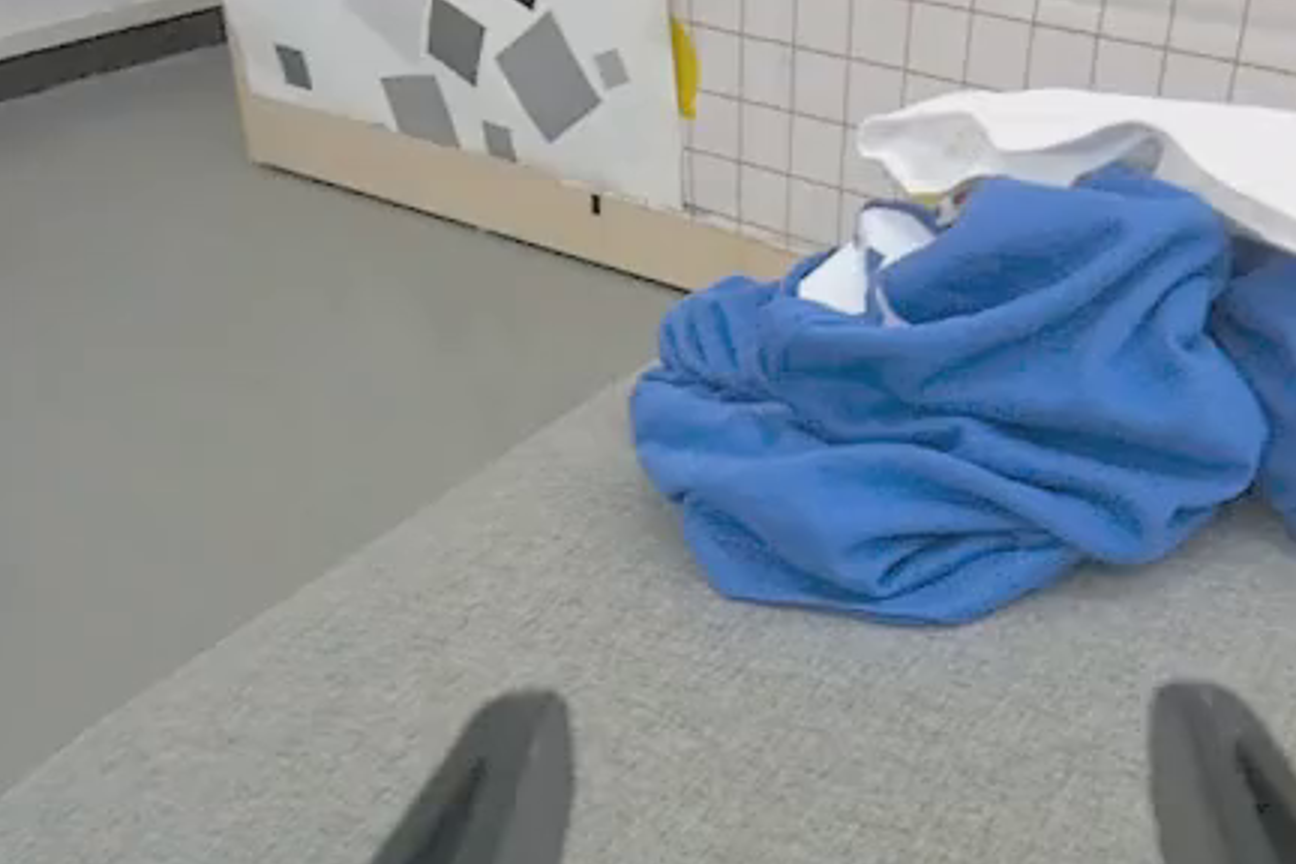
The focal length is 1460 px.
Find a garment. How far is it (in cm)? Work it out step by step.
Pixel: (916, 448)
Endpoints: (672, 501), (1208, 325)
Span in the image = √((1208 − 672)² + (501 − 325)²) = 564 px
Actual span ≈ 12.1 cm
Depth = focal length × actual span ÷ span in the image = 1460 × 12.1 ÷ 564 = 31.3 cm
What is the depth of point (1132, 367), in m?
0.305
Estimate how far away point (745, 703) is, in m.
0.292
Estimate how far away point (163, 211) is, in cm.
145.0
